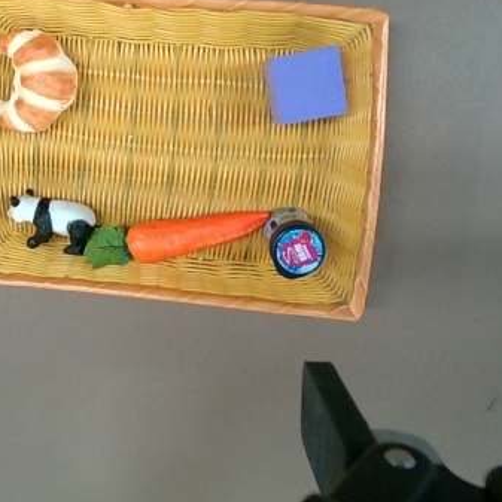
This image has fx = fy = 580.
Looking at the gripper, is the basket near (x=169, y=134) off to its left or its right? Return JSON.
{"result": "right"}

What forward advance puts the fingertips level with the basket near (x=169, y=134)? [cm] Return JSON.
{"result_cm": 42.8}

